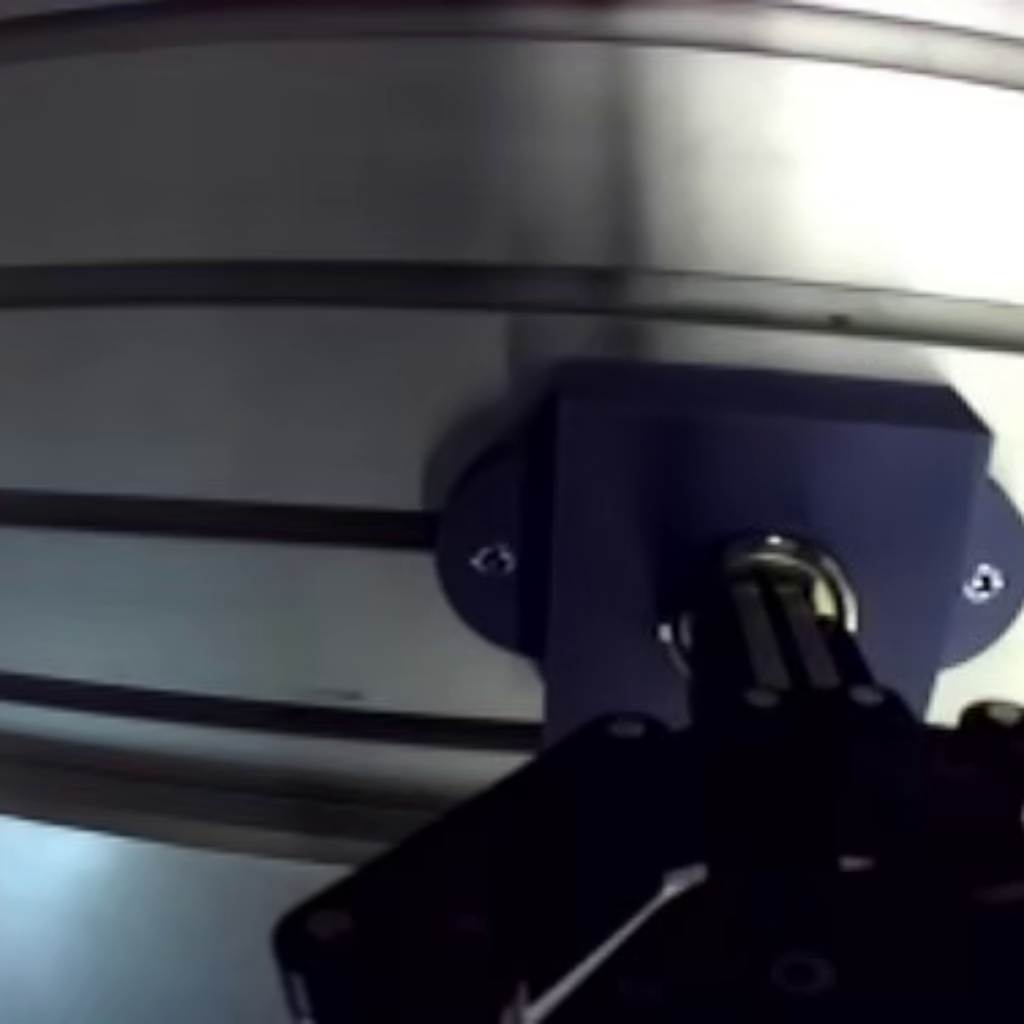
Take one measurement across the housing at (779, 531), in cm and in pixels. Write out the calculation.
Actual size: about 11.2 cm
Edge pixels: (438, 562), (1013, 511)
Size in pixels = sqrt((1013 - 438)^2 + (562 - 511)^2) = 577 px
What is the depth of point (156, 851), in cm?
23.4
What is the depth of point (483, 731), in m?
0.232
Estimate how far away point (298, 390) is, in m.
0.193
